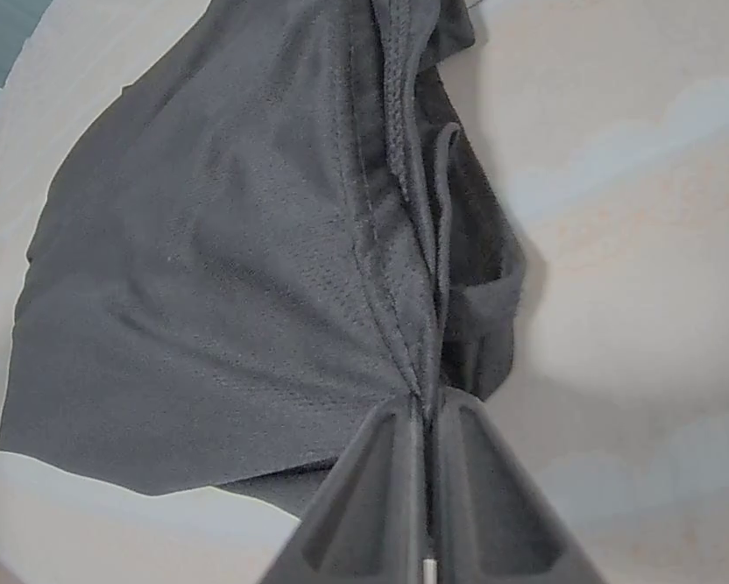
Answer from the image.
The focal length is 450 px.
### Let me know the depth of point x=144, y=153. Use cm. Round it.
It's roughly 21 cm from the lens.

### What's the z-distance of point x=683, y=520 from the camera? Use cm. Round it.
Around 8 cm.

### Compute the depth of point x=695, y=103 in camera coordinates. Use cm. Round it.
Depth: 9 cm.

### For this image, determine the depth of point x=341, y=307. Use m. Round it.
Close to 0.12 m.

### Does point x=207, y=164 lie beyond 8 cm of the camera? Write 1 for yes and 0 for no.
1

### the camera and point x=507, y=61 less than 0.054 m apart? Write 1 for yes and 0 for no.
0

